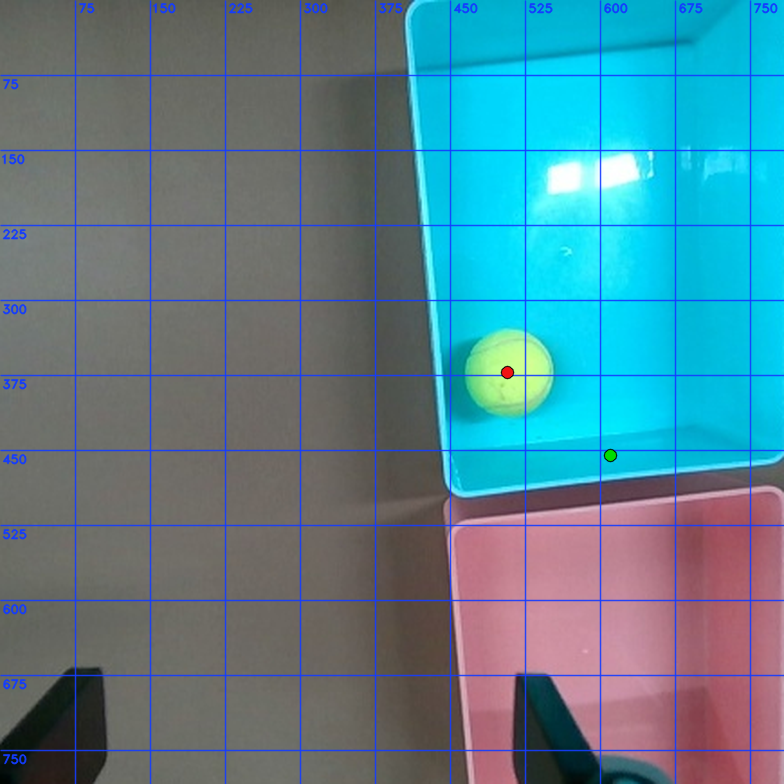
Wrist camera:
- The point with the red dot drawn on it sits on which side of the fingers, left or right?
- Right
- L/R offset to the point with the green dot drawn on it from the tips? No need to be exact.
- Right: 20 cm
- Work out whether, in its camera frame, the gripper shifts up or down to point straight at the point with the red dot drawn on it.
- Up
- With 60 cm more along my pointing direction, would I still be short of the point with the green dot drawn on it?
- No
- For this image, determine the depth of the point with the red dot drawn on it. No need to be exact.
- ~51 cm
